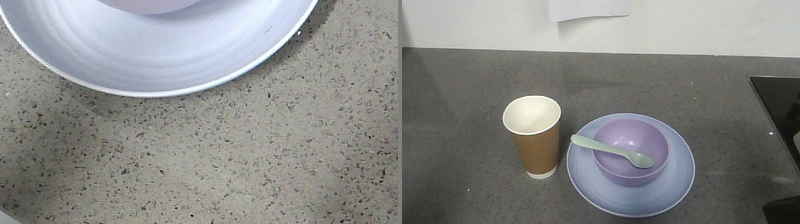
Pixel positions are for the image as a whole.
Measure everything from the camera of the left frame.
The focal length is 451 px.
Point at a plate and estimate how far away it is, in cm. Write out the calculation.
Location: (160, 52)
Edge pixels: (5, 23), (302, 23)
Size in pixels = 302 - 5 = 297 px
True size ≈ 17.7 cm
Depth = focal length · true size / size in pixels = 451 · 17.7 / 297 = 26.9 cm
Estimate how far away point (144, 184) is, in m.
0.272
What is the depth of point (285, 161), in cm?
27.0
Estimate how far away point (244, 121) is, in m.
0.279
